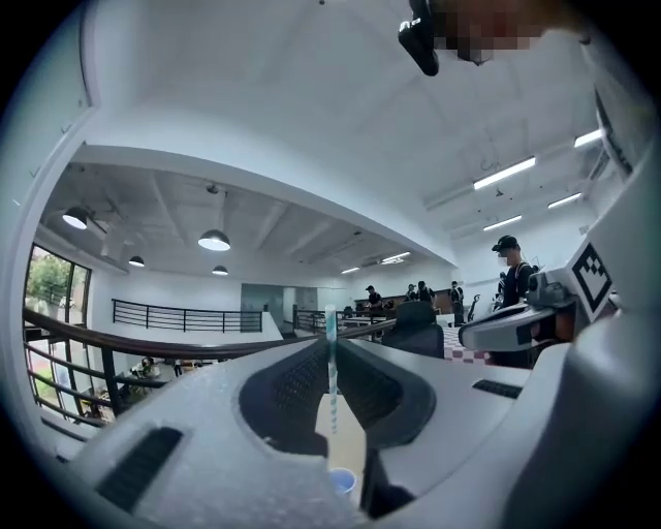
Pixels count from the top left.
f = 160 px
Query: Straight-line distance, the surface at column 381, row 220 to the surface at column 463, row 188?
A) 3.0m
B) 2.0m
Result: A)
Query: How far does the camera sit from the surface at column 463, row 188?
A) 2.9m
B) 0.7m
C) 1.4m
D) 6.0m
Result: A)
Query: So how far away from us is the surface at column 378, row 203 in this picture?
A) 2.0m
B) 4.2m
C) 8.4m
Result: A)
